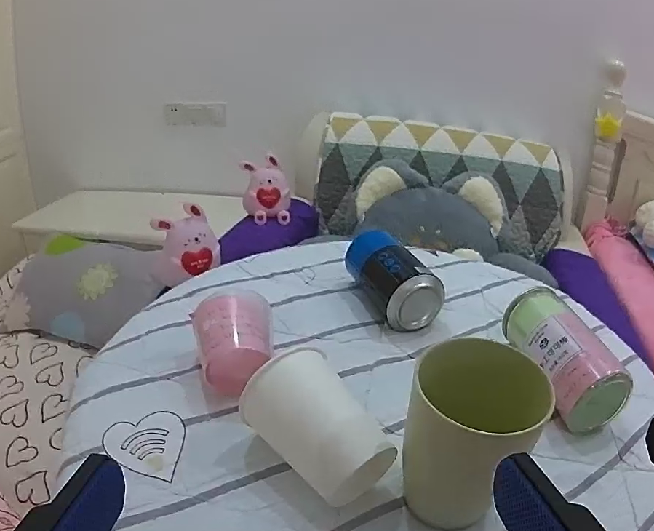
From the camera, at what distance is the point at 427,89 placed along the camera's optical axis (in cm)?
122.4

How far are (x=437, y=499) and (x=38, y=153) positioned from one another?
83.43 inches

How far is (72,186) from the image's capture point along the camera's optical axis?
1.728m

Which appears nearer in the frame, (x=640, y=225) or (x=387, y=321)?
(x=387, y=321)

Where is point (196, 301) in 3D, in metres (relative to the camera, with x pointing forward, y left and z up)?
(0.462, 0.138, -0.036)

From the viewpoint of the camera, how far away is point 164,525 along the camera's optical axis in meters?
0.225

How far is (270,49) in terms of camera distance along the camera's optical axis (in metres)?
1.289

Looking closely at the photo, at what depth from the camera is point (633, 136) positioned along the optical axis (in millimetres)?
1044

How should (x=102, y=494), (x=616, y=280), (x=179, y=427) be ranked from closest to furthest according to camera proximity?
(x=102, y=494) < (x=179, y=427) < (x=616, y=280)

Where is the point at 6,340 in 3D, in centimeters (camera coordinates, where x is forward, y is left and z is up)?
(104.8, 93.1, -18.5)

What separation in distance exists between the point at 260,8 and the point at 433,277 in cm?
119.5

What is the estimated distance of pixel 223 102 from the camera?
4.619ft

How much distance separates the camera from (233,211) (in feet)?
4.732

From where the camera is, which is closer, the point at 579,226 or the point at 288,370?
the point at 288,370

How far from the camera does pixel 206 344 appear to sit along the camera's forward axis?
1.083 feet

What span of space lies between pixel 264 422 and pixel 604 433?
28.0cm

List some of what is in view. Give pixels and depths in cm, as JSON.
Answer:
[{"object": "green cup", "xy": [473, 432], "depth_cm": 18.7}, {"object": "pink cup", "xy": [233, 341], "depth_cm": 32.1}, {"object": "heart drawing", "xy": [145, 443], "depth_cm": 28.3}, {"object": "pink-and-green can", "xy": [571, 363], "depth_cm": 30.9}, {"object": "blue can", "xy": [393, 279], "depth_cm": 42.0}, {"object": "white paper cup", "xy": [316, 428], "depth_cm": 24.7}]

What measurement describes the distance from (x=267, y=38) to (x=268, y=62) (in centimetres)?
8.3
